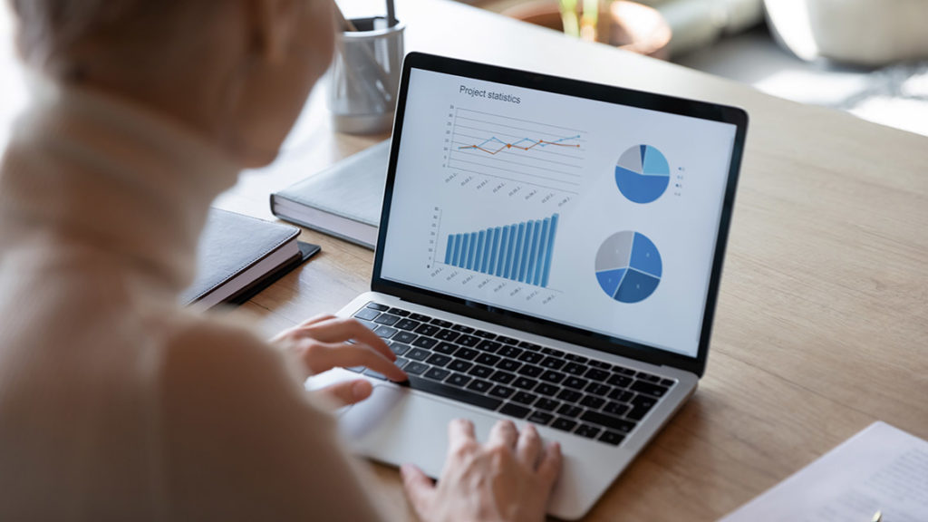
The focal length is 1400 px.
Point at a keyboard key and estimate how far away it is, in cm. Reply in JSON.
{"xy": [454, 393], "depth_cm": 103.5}
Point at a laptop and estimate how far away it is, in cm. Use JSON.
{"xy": [542, 265], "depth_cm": 108.9}
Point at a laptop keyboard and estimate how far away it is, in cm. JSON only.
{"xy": [515, 375], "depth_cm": 105.0}
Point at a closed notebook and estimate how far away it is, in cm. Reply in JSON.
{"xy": [242, 258], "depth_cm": 119.0}
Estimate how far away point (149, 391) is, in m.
0.748
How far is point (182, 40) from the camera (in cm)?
75.8
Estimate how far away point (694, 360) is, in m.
1.038
